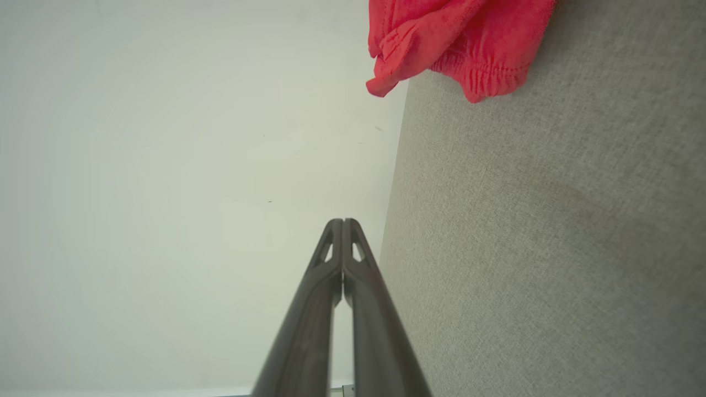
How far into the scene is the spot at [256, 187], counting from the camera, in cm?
Somewhere near 56.9 cm.
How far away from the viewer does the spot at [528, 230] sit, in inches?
Roughly 5.9 in from the viewpoint.
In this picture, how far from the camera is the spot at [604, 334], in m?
Roughly 0.111 m.
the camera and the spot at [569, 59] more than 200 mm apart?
no
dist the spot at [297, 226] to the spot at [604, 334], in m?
I get 0.565 m.
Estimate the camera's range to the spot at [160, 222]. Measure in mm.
It's about 579 mm away.
